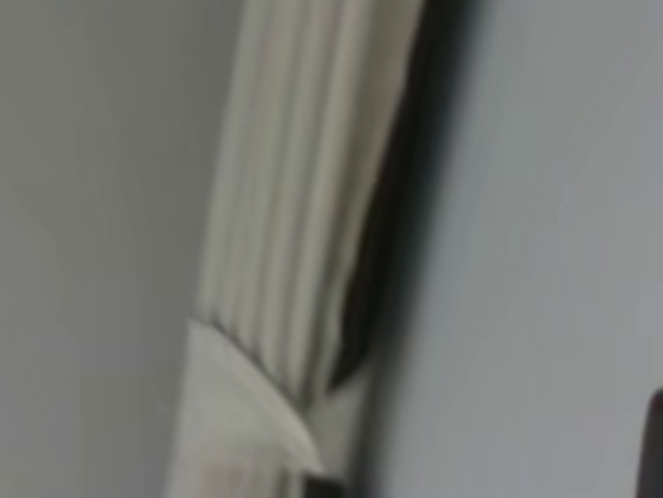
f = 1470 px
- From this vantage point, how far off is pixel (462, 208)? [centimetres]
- 111.0 centimetres.
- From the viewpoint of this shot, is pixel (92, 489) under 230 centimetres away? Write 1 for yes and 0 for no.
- 1
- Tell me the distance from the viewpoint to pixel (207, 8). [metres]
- 1.447 metres.
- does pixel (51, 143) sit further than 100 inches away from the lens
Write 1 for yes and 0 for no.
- 0
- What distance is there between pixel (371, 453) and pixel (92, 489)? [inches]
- 14.7 inches.
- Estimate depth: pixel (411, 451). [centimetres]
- 115.7 centimetres.
